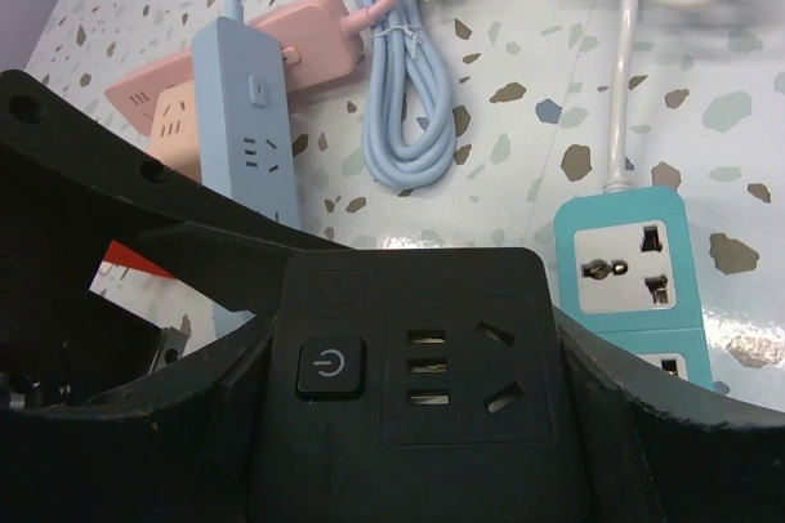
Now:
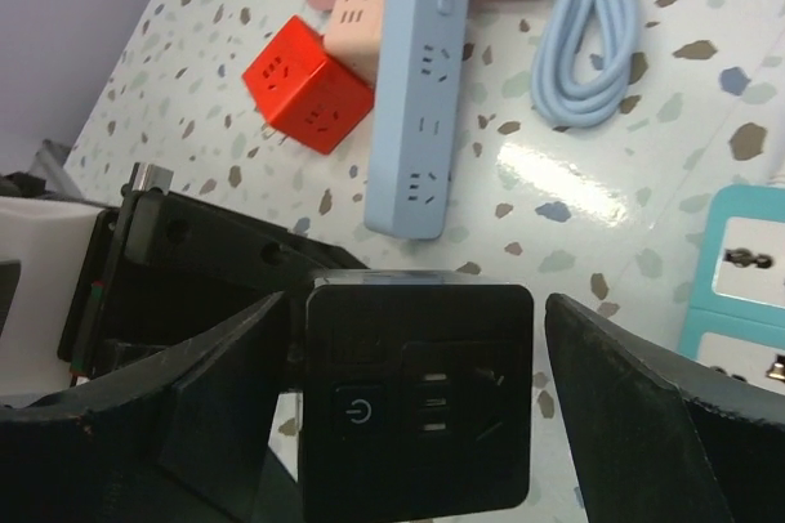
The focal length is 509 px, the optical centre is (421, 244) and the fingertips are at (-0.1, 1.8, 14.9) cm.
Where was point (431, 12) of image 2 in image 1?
[244, 106]
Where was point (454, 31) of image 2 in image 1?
[276, 122]
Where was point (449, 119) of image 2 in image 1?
[291, 209]
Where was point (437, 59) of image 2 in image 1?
[262, 151]
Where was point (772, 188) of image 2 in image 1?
[605, 195]
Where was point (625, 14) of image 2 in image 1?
[435, 74]
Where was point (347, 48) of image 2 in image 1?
[170, 159]
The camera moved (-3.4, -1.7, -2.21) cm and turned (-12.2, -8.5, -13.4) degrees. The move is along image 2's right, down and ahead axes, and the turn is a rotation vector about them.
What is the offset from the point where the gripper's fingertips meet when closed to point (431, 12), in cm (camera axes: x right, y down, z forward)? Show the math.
Match in image 1: (244, 106)
Lens distortion: small
With the camera's turn undone = (244, 106) rotated by (12.2, 8.5, 13.4) degrees = (364, -43)
Parallax in x = 364 - 431 = -67 px
Pixels from centre = 364 - 421 = -57 px
Depth = (focal length * move right - pixels from centre * move ahead) / parallax = (509 * (-3.4) - (-57) * (-2.21)) / (-67) = (-1730.6 - 125.97) / (-67) = -1856.57 / (-67) = 27.7 cm
Right of the camera = (x - centre x) * depth / focal length = (431 - 421) * 27.7 / 509 = 0.5 cm
Down from the camera = (y - centre y) * depth / focal length = (12 - 244) * 27.7 / 509 = -12.6 cm
Offset = (right, down, depth) - fingertips = (0.5, -12.6, 27.7) - (-0.1, 1.8, 14.9) = (0.6, -14.4, 12.8) cm
Between the fingers? no
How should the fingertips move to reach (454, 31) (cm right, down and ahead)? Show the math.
Match in image 1: (276, 122)
Lens distortion: small
With the camera's turn undone = (276, 122) rotated by (12.2, 8.5, 13.4) degrees = (393, -19)
Parallax in x = 393 - 454 = -61 px
Pixels from centre = 393 - 421 = -28 px
Depth = (focal length * move right - pixels from centre * move ahead) / parallax = (509 * (-3.4) - (-28) * (-2.21)) / (-61) = (-1730.6 - 61.88) / (-61) = -1792.48 / (-61) = 29.4 cm
Right of the camera = (x - centre x) * depth / focal length = (454 - 421) * 29.4 / 509 = 1.9 cm
Down from the camera = (y - centre y) * depth / focal length = (31 - 244) * 29.4 / 509 = -12.3 cm
Offset = (right, down, depth) - fingertips = (1.9, -12.3, 29.4) - (-0.1, 1.8, 14.9) = (2.0, -14.1, 14.5) cm
Between the fingers? no
